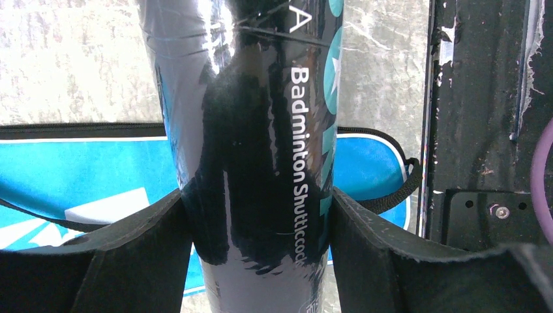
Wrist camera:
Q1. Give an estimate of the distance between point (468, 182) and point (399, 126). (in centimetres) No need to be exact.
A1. 7 centimetres

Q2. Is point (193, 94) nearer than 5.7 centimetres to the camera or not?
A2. no

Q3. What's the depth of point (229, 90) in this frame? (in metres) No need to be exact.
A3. 0.08 metres

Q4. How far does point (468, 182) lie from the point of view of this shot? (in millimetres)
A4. 232 millimetres

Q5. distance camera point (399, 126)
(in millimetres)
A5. 236 millimetres

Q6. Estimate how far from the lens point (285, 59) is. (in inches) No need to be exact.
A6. 3 inches

